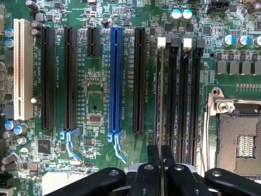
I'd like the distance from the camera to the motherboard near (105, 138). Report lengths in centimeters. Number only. 20.0
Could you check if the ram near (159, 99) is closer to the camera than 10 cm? No.
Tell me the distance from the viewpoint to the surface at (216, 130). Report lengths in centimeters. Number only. 18.8
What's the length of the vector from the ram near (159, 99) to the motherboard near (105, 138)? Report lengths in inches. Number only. 2.4
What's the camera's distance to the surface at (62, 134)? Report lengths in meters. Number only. 0.188
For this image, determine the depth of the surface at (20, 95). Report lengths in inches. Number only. 7.5
